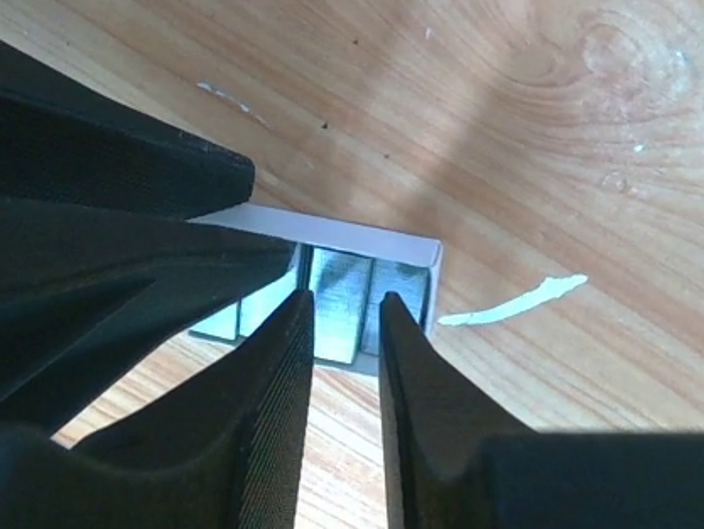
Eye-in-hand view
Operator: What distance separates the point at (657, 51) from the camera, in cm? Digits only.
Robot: 13.3
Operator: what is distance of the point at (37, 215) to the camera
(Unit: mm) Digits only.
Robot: 96
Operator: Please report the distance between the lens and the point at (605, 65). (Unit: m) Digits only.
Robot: 0.136
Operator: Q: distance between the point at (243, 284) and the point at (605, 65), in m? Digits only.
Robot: 0.082
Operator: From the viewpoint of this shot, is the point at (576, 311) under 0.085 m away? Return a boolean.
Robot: false
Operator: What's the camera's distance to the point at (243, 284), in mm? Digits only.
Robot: 142
